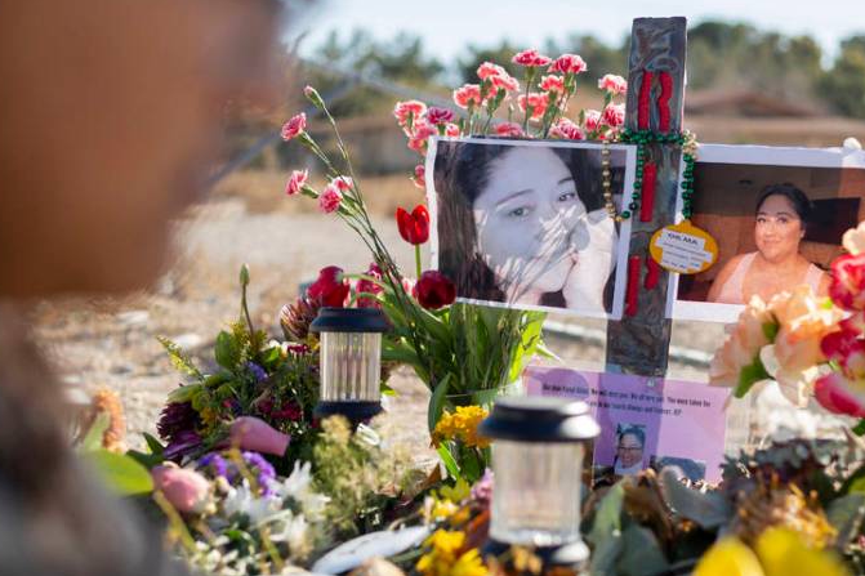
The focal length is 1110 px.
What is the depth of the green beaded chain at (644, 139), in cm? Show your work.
Edge pixels: (684, 129), (684, 218)
Physical size ≈ 21.2 cm
Size in pixels = 218 - 129 = 89 px
Distance = focal length × physical size / size in pixels = 1110 × 21.2 / 89 = 264.4 cm
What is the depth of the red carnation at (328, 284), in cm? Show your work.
Edge pixels: (308, 287), (349, 287)
Physical size ≈ 11.1 cm
Size in pixels = 349 - 308 = 41 px
Distance = focal length × physical size / size in pixels = 1110 × 11.1 / 41 = 300.5 cm
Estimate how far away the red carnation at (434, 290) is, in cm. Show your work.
Edge pixels: (412, 290), (456, 290)
Physical size ≈ 10.7 cm
Size in pixels = 456 - 412 = 44 px
Distance = focal length × physical size / size in pixels = 1110 × 10.7 / 44 = 269.9 cm
